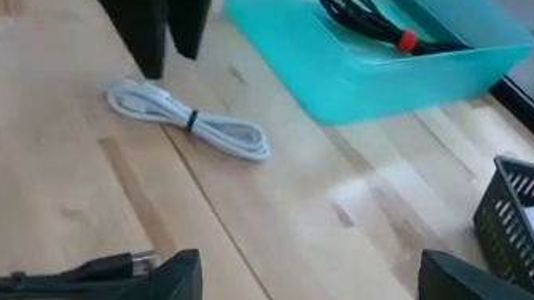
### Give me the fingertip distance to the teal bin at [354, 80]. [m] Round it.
approx. 0.28 m

